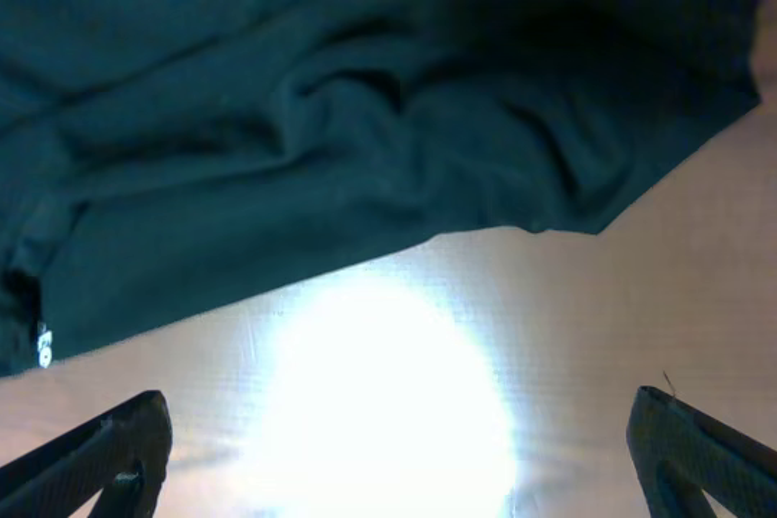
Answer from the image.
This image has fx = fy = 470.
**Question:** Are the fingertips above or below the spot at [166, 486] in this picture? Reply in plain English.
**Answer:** In the picture, the fingertips are above the spot at [166, 486].

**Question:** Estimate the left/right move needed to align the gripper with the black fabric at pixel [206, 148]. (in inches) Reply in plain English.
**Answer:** The arm's lateral step to align the jaws with the black fabric is 3.8 inches to the left.

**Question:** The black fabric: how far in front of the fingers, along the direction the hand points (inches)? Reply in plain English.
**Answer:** Moving straight along its axis, the tool tip reaches the level of the black fabric after 6.4 inches.

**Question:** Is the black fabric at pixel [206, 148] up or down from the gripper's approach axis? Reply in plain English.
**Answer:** To aim directly at the black fabric at pixel [206, 148], the end effector must shift, in its own frame, up.

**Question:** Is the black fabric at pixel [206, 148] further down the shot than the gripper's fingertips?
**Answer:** No.

